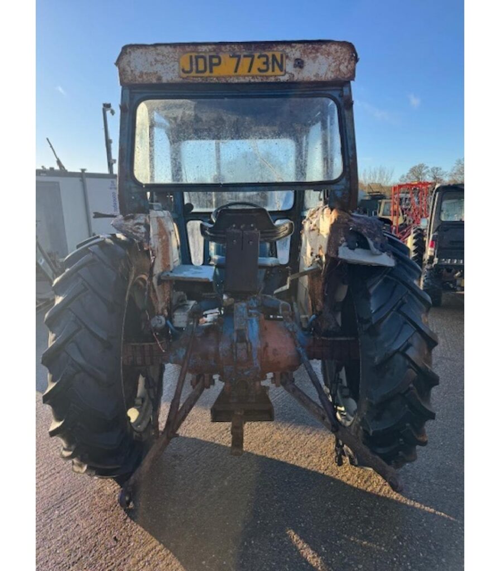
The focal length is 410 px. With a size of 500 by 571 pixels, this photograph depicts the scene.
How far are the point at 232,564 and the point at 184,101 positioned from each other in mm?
2576

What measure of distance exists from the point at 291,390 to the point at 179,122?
184 cm

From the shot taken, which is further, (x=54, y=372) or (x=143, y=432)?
(x=143, y=432)

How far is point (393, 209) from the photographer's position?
15445 mm

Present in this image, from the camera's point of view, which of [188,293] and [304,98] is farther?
[188,293]

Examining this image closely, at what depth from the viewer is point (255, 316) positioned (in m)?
2.24

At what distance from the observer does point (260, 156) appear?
109 inches

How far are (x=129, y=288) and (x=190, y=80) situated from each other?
4.07ft

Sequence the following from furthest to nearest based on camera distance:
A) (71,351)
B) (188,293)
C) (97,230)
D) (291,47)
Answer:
(97,230), (188,293), (291,47), (71,351)

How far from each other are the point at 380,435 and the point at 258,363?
2.33ft

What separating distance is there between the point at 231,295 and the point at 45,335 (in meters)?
4.48

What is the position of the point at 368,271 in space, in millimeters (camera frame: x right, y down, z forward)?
(621, -72, 2174)

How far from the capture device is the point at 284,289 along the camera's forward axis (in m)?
3.31

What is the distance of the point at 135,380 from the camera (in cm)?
268

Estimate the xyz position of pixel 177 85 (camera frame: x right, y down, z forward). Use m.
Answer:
(-0.43, -1.17, 2.43)

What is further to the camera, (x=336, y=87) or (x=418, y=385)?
(x=336, y=87)

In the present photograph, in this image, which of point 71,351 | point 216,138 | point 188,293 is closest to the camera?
point 71,351

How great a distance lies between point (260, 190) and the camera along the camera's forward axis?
2.68 m

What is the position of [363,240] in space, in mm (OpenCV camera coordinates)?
(570, -229, 2094)

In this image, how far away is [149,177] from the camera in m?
2.68

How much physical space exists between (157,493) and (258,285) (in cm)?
142

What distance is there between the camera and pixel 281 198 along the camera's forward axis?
3.35m

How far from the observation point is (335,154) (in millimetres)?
2682
